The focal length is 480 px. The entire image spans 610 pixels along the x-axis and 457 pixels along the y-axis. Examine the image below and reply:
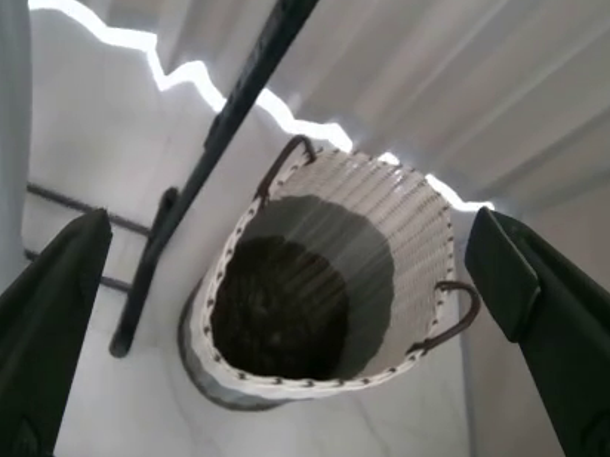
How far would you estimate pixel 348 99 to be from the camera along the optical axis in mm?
1339

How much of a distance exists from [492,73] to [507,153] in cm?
27.6

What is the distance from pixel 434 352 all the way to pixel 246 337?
542 mm

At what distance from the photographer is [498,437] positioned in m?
1.178

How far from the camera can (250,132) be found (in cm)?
132.6

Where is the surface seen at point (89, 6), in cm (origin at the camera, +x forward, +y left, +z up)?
(119.7, 56.2, 58.1)

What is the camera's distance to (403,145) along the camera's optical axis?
55.78 inches

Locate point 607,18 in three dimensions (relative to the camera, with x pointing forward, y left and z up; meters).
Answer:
(1.023, -0.602, 0.421)

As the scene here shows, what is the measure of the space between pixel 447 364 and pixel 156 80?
107.6 centimetres

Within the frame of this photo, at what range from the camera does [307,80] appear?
1.295m

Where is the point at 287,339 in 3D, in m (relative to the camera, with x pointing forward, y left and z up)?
(1.086, 0.041, -0.252)

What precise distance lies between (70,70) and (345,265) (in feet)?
2.687

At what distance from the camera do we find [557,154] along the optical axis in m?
1.335

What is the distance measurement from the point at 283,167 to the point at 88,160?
58.7cm

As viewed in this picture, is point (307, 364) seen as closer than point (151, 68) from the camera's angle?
Yes

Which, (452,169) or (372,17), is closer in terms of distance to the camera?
(372,17)

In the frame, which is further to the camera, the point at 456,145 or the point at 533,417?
the point at 456,145

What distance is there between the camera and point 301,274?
1.102 meters

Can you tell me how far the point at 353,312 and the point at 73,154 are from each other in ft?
2.352

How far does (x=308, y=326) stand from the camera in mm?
1105

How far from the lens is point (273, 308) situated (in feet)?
3.606
